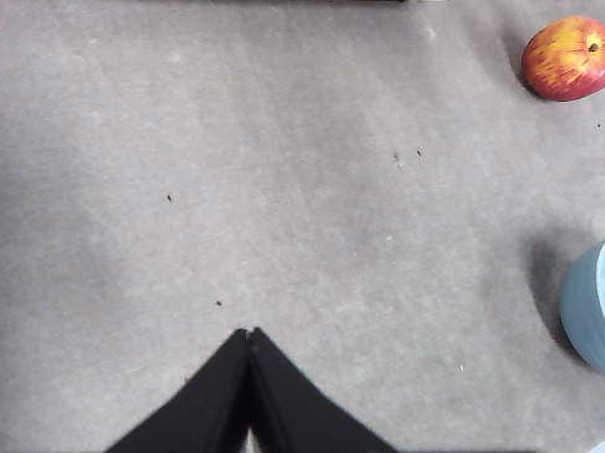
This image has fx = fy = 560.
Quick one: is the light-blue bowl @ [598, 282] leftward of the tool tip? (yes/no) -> no
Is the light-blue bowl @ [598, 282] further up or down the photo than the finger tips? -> up
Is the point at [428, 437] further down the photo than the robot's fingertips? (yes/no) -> yes
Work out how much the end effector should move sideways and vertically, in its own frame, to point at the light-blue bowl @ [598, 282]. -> right 248 mm / down 102 mm
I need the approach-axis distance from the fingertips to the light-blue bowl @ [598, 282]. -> roughly 257 mm
